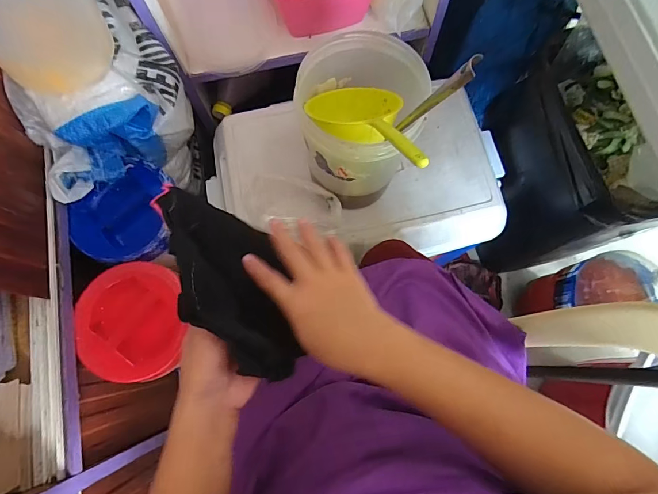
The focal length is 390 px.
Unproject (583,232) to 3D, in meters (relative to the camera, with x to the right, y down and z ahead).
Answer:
(0.423, -0.024, 0.641)

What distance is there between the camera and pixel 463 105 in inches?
27.57

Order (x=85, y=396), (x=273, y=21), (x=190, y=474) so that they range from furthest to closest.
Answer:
1. (x=273, y=21)
2. (x=85, y=396)
3. (x=190, y=474)

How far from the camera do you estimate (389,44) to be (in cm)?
48.1

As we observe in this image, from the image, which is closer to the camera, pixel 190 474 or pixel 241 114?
pixel 190 474

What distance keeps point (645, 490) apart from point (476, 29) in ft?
2.240

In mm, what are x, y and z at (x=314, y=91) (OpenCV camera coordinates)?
(-20, -215, 535)

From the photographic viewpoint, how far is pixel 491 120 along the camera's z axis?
2.597ft

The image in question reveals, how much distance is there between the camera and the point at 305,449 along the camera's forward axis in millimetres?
380

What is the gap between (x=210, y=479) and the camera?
0.979 ft

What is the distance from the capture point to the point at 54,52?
1.576 feet

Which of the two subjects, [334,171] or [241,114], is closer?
[334,171]

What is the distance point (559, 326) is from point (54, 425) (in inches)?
23.16

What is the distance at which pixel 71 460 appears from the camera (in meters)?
0.466

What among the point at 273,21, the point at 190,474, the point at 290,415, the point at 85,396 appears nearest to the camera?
the point at 190,474

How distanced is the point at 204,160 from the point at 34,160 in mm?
310

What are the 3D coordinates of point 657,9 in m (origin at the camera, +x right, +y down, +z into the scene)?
(0.320, -0.231, 0.375)

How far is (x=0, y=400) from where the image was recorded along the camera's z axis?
43.2 cm

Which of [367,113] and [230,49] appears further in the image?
[230,49]

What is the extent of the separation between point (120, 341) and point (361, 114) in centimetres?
46.1

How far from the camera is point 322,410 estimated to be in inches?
15.53

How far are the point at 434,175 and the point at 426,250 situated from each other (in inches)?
5.17

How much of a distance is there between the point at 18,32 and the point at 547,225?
0.809 m
